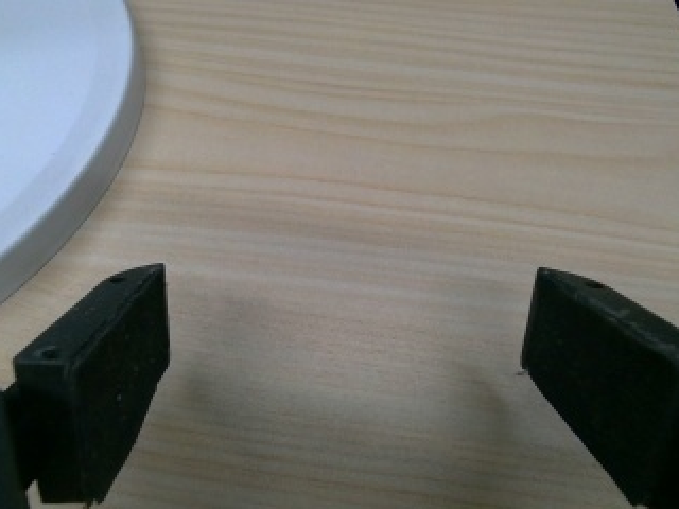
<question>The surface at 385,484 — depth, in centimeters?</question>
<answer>It's 10.6 centimeters away.</answer>
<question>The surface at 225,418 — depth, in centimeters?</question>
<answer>It's 10.9 centimeters away.</answer>
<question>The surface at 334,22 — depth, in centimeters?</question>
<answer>It's 18.2 centimeters away.</answer>
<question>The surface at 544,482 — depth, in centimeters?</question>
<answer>It's 11.1 centimeters away.</answer>
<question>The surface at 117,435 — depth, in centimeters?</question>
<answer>It's 6.9 centimeters away.</answer>
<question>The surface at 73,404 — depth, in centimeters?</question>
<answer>It's 5.7 centimeters away.</answer>
